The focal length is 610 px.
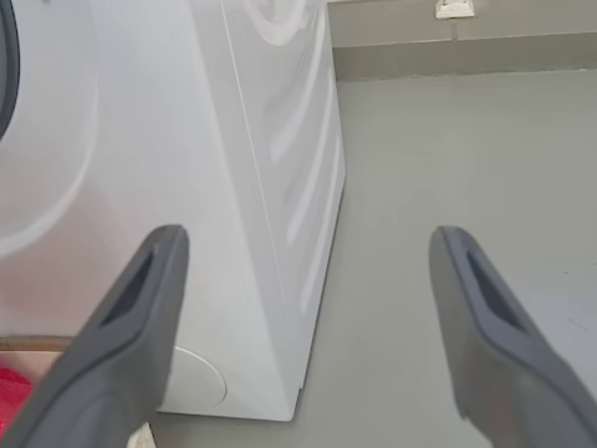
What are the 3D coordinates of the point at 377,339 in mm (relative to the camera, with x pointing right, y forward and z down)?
(82, 658, 118)

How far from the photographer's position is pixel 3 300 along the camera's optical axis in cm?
52.2

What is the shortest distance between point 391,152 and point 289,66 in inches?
16.73

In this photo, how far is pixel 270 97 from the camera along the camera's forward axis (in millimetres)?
478

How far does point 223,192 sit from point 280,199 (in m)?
0.117

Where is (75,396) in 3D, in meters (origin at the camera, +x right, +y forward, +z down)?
(-0.025, 0.070, 0.019)

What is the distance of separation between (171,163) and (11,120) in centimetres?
12.7

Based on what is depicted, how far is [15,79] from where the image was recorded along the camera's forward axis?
400 millimetres

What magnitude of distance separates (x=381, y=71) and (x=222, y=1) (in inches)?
28.88

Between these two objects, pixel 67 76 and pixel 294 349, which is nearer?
pixel 67 76

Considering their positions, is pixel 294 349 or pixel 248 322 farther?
pixel 294 349

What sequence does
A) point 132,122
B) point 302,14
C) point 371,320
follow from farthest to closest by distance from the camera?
1. point 371,320
2. point 302,14
3. point 132,122

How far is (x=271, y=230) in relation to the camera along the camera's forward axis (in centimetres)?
48.8

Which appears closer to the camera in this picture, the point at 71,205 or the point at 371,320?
the point at 71,205

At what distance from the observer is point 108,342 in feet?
0.253

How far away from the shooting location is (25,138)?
429 millimetres

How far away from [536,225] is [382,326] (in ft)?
0.798

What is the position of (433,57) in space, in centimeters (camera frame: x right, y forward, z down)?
(23.3, 102.8, -28.6)

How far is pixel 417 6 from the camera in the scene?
111.9 centimetres

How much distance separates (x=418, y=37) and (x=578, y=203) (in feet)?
1.337

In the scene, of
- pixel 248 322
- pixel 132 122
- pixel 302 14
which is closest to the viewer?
pixel 132 122

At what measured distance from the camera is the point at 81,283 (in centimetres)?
49.1

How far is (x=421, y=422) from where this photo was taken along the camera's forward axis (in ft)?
1.892
